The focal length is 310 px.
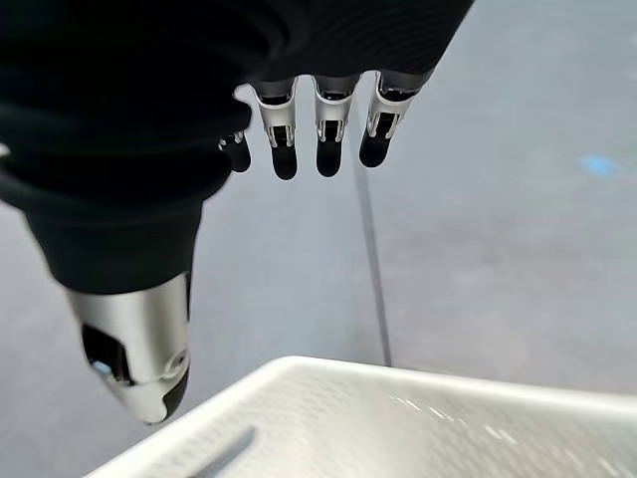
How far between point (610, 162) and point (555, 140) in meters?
0.07

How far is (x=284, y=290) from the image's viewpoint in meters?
0.70

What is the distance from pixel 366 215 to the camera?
1.892 feet

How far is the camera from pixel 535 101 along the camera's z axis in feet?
1.37

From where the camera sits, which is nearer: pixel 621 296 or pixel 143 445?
pixel 143 445

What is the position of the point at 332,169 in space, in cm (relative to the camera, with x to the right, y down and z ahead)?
(1.9, -5.4, 19.8)

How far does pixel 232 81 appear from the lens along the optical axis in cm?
6.1

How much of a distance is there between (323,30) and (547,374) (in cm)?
49.9

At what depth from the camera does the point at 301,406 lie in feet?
1.15

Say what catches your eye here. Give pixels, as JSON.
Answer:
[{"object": "basket", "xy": [398, 423]}]

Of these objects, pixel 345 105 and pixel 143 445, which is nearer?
pixel 345 105

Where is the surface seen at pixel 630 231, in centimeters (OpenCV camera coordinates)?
(37.0, -2.7, 34.6)

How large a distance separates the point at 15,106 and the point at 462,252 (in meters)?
0.51

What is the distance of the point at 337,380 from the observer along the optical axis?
13.60 inches

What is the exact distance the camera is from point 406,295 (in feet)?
1.74

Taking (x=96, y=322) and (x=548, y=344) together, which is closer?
(x=96, y=322)

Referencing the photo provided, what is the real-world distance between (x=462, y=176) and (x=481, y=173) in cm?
2.5

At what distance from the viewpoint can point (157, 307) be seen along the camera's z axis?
0.07m
